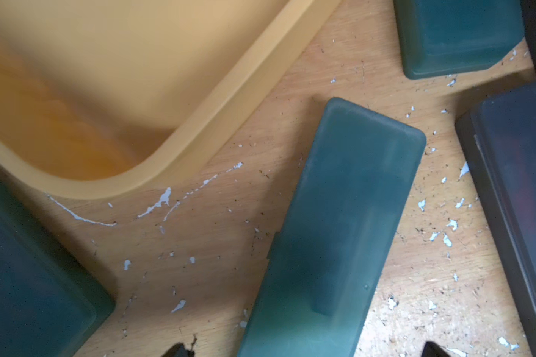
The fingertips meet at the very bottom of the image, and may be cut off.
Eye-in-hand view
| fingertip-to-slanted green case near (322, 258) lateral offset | right: 0.016 m |
